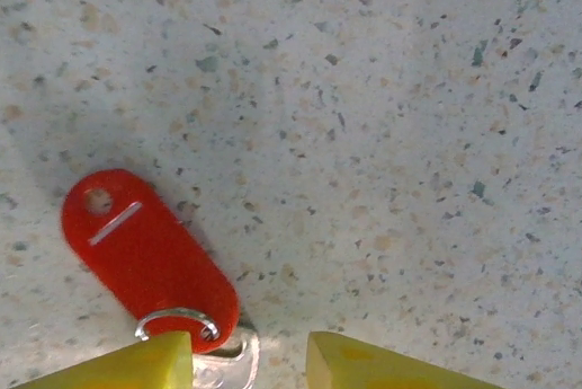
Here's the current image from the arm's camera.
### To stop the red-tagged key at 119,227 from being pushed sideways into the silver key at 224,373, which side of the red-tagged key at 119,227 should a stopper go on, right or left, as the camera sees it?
right

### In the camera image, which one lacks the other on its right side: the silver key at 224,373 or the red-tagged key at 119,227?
the silver key

